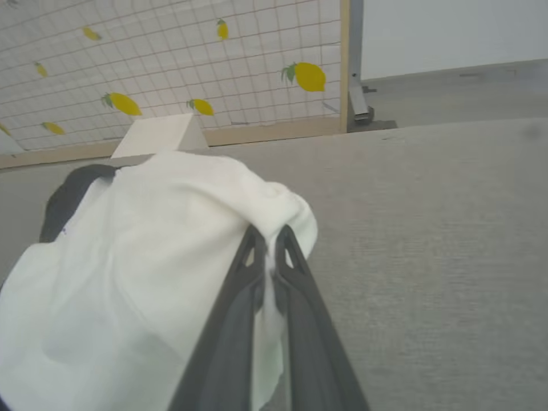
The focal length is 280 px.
The z-distance from the camera to the surface at (371, 32) is 816 millimetres.
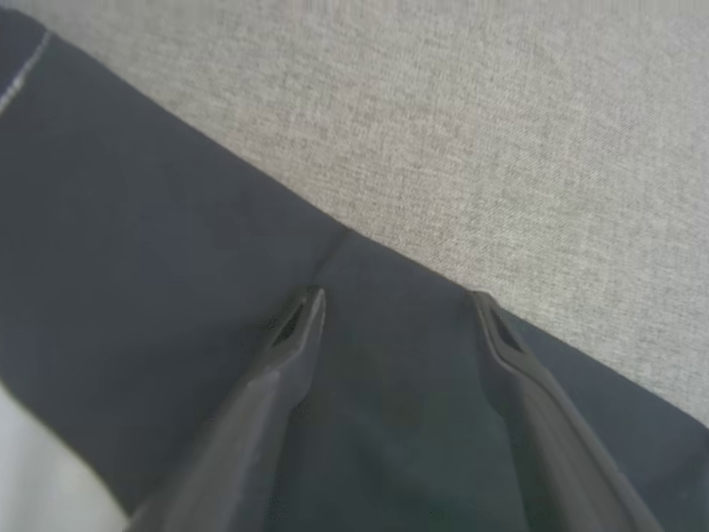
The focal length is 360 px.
The z-distance from the camera to the surface at (625, 397) is 113 millimetres.
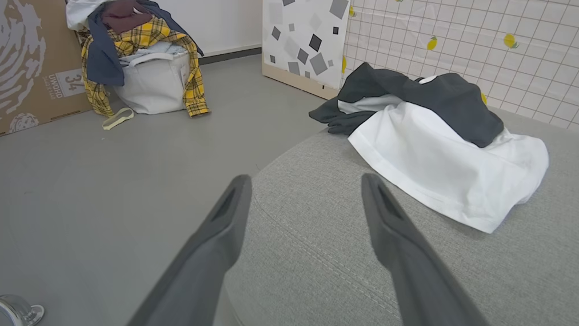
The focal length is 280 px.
The z-distance from the camera to the surface at (143, 269) is 622 millimetres.
